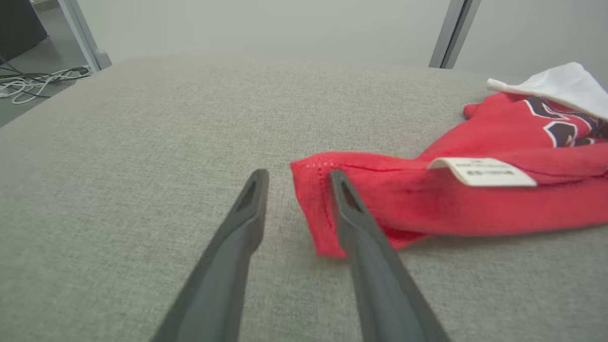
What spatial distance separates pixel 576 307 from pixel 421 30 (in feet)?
2.064

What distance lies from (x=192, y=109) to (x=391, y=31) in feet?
1.788

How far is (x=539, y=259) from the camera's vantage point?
139mm

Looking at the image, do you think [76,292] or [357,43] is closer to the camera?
[76,292]

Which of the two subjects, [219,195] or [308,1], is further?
[308,1]

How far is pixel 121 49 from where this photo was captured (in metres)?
0.783

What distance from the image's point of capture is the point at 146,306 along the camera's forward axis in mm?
127

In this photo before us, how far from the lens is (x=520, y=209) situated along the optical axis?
134 millimetres

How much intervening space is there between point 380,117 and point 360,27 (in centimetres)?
46.9

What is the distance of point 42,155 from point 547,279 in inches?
14.82

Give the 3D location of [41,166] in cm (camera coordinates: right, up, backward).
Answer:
(-21.6, 0.3, -19.9)

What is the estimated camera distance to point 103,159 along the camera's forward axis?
0.201 m

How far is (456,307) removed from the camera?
0.124 meters

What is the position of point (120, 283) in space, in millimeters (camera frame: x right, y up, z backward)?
(-98, -60, -135)

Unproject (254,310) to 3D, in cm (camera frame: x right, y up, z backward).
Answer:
(-2.4, -6.9, -12.5)

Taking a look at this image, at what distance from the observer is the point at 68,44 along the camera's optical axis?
147.5cm

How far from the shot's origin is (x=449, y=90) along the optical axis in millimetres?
283

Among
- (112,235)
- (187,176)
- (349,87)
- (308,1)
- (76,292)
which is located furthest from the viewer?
(308,1)

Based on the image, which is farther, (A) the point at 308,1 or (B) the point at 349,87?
(A) the point at 308,1

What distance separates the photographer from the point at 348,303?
0.126m

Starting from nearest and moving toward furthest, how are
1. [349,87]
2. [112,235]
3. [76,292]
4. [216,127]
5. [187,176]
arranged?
[76,292]
[112,235]
[187,176]
[216,127]
[349,87]

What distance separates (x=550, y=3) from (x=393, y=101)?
0.588 meters

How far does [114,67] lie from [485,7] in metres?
0.754
